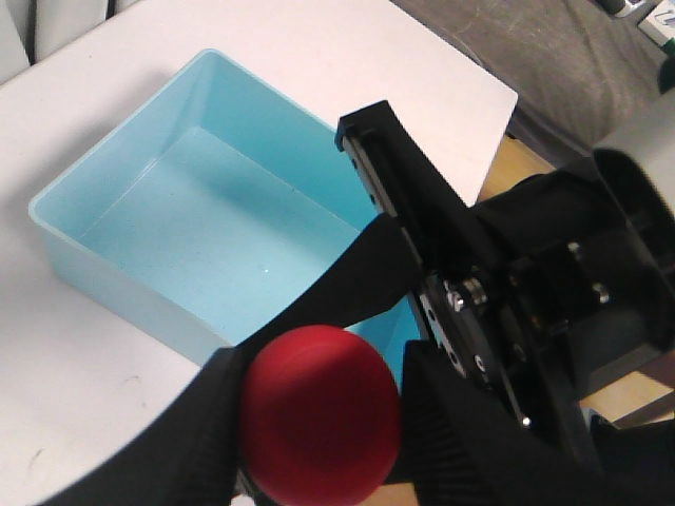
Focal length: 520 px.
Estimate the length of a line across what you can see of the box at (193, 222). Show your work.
Actual size ≈ 24.8 cm
Endpoints: (101, 303), (314, 118)
Apparent size = sqrt((314 - 101)^2 + (303 - 118)^2) = 282 px
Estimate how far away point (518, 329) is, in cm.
13.3
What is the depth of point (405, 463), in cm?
10.8
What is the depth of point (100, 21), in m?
0.57
